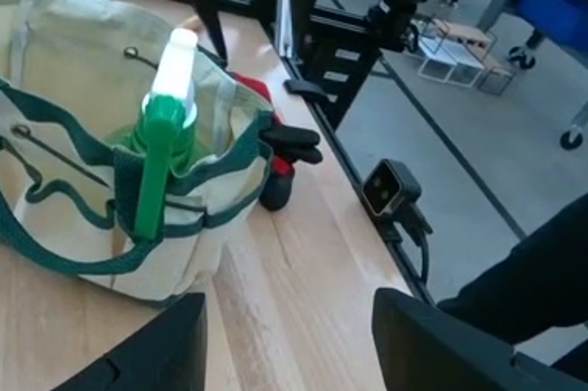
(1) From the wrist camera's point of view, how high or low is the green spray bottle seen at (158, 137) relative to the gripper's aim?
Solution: Aligning the fingers with the green spray bottle seen at (158, 137), as seen in the wrist camera, takes a vertical move of 0.7 inches up.
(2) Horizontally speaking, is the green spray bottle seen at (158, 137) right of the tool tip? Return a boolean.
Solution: false
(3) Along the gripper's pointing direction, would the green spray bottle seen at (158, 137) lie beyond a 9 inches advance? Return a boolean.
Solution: false
